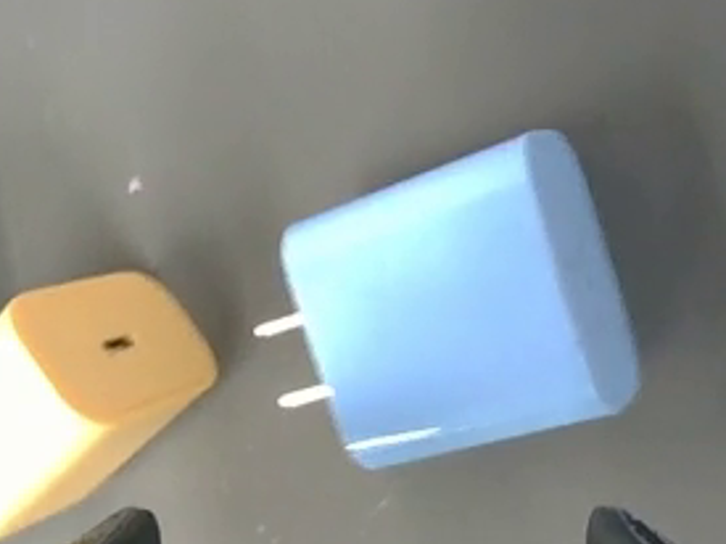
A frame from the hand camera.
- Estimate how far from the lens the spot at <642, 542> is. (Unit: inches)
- 4.8 inches
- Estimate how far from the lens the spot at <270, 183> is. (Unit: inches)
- 7.6 inches
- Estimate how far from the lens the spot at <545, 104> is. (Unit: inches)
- 6.6 inches
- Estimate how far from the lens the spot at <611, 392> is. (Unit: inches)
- 5.8 inches
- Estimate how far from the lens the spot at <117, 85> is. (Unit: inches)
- 8.1 inches
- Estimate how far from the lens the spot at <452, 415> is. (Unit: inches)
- 6.0 inches
